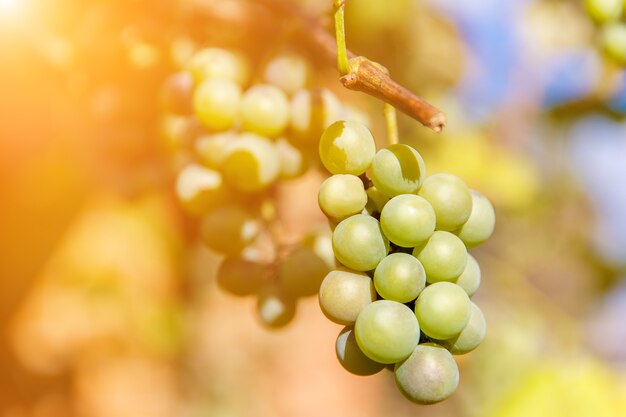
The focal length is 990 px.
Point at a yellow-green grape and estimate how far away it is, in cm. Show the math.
Location: (387, 331)
Endpoints: (357, 318), (416, 344)
Size in the image = √((416 - 357)² + (344 - 318)²) = 64 px
Physical size ≈ 1.7 cm
Depth = focal length × physical size / size in the image = 990 × 1.7 / 64 = 26.3 cm
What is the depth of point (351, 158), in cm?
26.6
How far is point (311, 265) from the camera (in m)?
0.322
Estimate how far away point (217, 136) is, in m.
0.339
